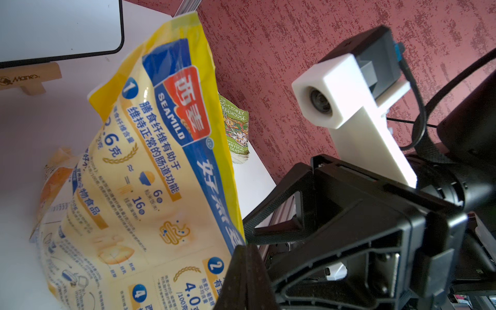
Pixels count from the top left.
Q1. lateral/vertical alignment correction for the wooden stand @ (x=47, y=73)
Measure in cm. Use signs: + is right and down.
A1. -26.0, -7.3

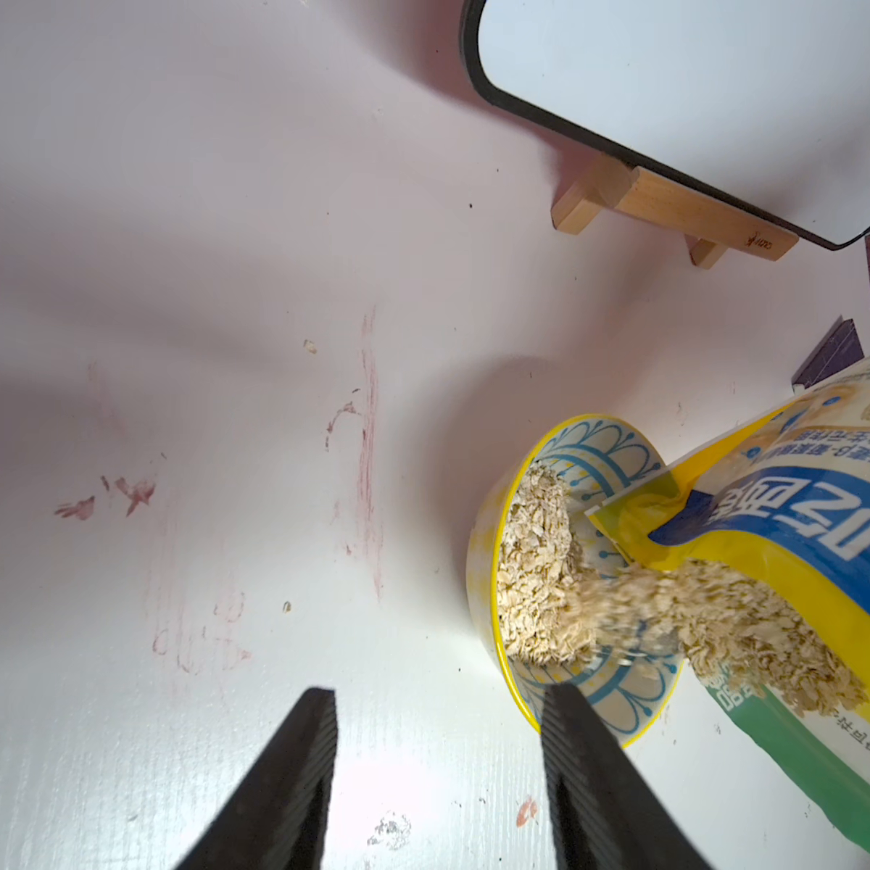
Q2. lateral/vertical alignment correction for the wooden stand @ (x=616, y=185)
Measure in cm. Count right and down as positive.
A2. +8.6, -8.0

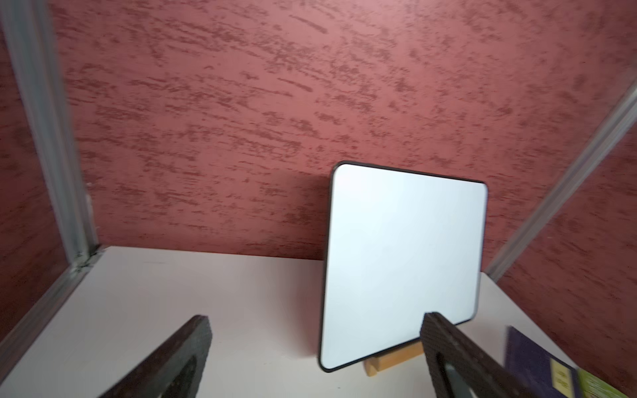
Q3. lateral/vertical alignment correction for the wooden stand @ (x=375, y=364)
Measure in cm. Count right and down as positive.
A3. +9.9, +31.7

